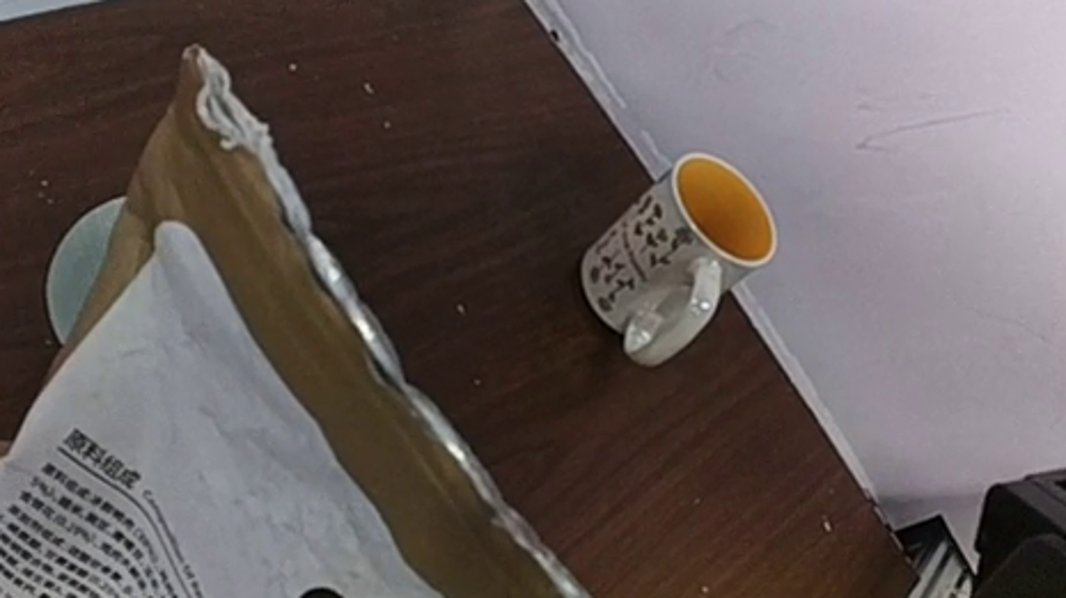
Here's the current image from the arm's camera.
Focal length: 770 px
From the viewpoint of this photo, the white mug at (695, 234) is 47 centimetres away.
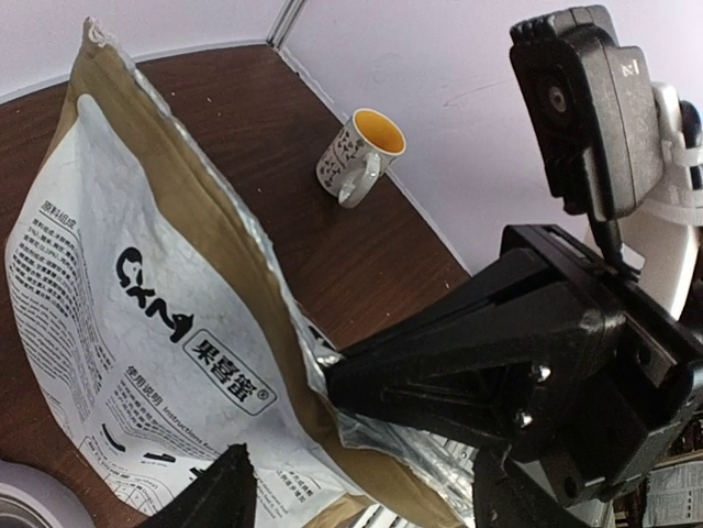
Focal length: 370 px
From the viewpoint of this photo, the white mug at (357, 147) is 47 centimetres away.
